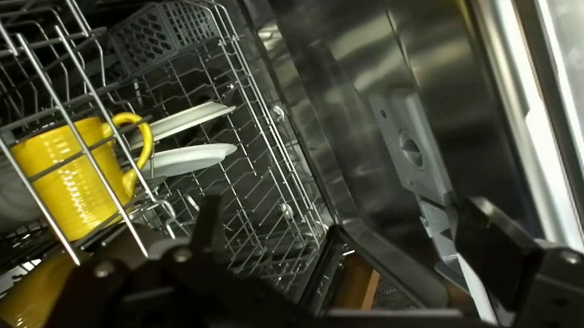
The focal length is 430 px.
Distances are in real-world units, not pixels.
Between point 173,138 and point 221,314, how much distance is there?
705 mm

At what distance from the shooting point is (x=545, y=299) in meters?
0.094

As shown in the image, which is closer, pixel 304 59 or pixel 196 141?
pixel 304 59

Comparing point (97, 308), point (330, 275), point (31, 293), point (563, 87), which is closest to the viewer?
point (97, 308)

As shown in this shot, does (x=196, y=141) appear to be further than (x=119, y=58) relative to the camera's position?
Yes

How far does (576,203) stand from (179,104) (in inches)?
26.61

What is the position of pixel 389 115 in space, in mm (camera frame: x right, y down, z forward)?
(85, -42, 383)

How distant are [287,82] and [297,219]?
0.913 feet

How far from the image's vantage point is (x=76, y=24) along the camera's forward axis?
0.419 meters

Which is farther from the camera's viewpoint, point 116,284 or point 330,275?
point 330,275

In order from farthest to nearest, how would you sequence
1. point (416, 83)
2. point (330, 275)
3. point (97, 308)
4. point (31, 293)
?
point (330, 275), point (31, 293), point (416, 83), point (97, 308)

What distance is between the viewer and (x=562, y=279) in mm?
107

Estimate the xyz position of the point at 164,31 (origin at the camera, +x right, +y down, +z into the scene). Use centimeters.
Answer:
(-19.0, -19.9, 62.8)

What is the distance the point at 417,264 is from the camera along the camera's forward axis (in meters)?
0.624

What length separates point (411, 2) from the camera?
0.269 m

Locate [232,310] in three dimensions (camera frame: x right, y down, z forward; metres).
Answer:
(-0.012, 0.029, 0.085)

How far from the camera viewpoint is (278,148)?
31.53 inches

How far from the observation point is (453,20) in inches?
9.49

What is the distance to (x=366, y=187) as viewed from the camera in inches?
29.76

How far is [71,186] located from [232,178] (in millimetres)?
492

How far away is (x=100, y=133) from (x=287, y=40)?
0.388m

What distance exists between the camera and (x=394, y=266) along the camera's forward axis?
0.672 m

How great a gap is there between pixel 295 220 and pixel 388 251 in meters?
0.216
